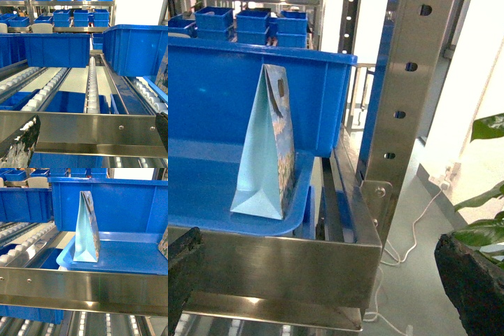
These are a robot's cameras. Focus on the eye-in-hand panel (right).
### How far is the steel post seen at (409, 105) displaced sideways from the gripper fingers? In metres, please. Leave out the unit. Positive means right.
+0.107

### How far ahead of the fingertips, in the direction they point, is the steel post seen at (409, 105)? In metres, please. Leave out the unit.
0.218

